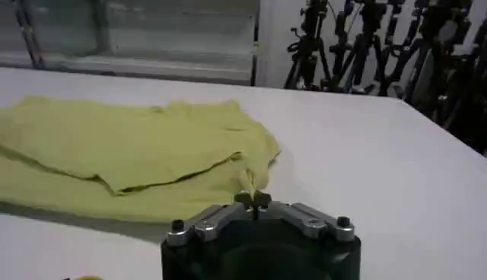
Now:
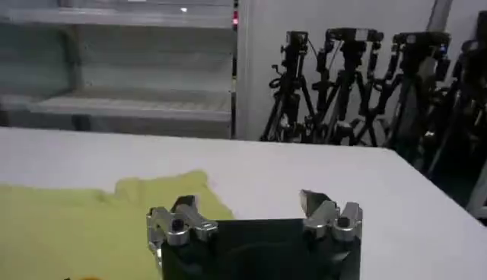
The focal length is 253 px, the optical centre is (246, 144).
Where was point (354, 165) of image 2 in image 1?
[364, 108]
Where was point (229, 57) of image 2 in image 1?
[250, 22]
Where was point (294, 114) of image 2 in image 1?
[310, 76]
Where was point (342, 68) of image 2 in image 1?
[361, 32]
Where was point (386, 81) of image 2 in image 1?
[404, 47]
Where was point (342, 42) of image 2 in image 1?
[362, 5]
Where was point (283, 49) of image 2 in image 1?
[303, 12]
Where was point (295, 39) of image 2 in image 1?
[315, 1]
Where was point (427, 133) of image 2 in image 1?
[440, 97]
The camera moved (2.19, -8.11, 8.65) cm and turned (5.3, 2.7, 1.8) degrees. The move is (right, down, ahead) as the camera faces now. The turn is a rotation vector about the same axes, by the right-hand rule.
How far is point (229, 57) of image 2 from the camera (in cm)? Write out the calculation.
Match in image 1: (250, 22)
Lens distortion: small
Without the rotation = (250, 22) rotated by (-5.3, -2.7, -1.8) degrees = (235, 50)
Shift in y = 50 - 57 = -7 px, too small to triangulate
Depth by eye ≈ 132.6 cm
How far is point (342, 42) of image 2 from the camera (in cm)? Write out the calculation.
Match in image 1: (362, 5)
Lens distortion: small
Without the rotation = (362, 5) rotated by (-5.3, -2.7, -1.8) degrees = (339, 33)
Shift in y = 33 - 42 = -9 px, too small to triangulate
Depth by eye ≈ 120.1 cm
